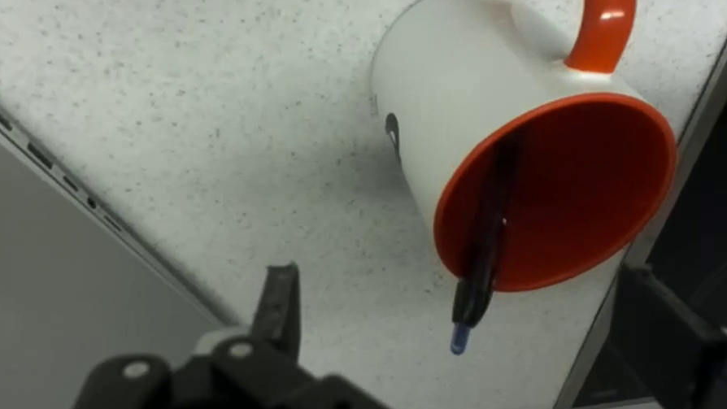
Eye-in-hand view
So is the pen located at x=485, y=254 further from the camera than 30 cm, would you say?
No
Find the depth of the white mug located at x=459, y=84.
20.0 cm
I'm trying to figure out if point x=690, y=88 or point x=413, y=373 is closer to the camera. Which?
Point x=690, y=88
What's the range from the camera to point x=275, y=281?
14.6 cm
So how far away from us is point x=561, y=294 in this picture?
40.2 cm
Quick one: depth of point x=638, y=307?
14.9 cm
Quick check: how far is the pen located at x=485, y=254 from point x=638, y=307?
7.1 cm
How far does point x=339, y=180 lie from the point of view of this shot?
30.2 cm
